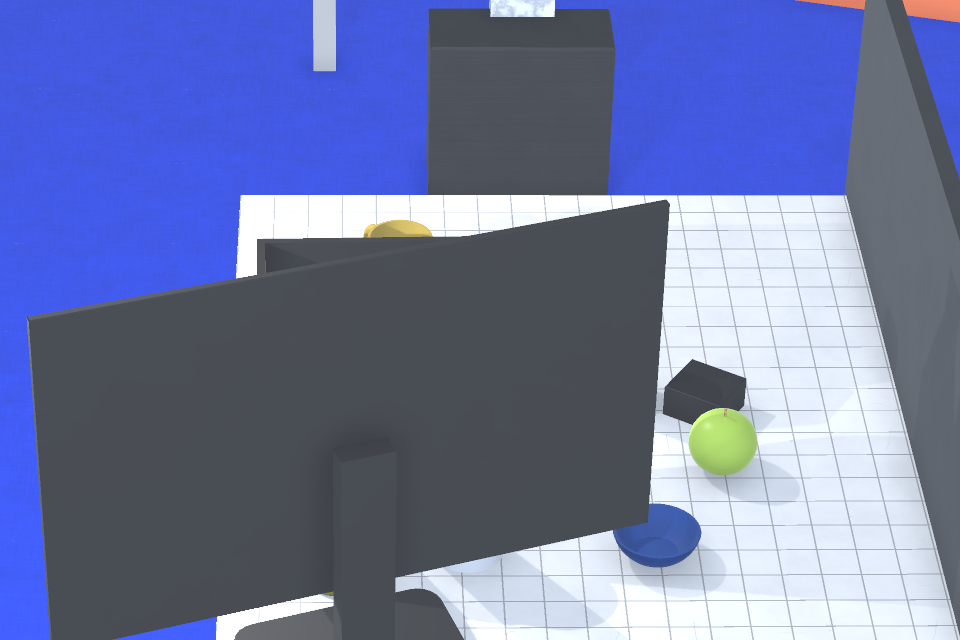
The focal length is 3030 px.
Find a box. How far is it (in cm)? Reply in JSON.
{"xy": [702, 392], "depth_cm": 336.1}
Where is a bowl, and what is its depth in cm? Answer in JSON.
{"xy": [660, 537], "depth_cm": 320.0}
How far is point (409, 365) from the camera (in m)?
2.838
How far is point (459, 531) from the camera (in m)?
2.973
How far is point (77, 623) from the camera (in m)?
2.862
